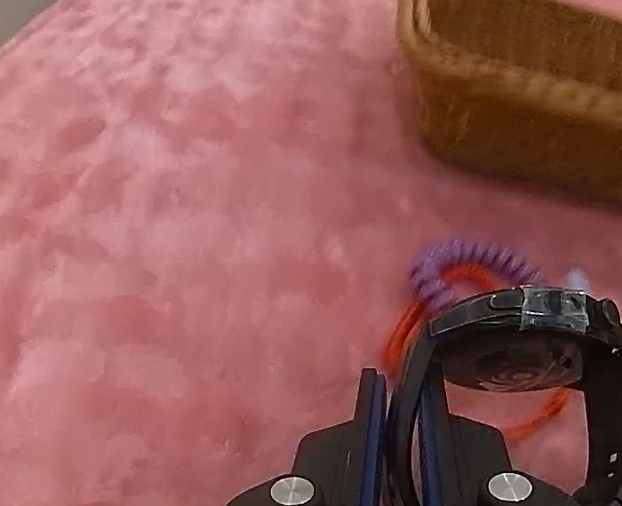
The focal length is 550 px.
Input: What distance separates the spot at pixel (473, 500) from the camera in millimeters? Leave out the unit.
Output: 73
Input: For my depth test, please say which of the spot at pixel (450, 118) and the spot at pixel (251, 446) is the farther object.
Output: spot at pixel (450, 118)
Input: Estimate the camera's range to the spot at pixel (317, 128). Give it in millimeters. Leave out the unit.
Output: 263
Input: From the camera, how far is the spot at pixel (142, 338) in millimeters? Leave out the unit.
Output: 165
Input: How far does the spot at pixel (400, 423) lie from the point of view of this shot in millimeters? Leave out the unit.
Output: 94
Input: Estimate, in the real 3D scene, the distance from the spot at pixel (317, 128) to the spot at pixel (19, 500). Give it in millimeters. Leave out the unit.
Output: 207
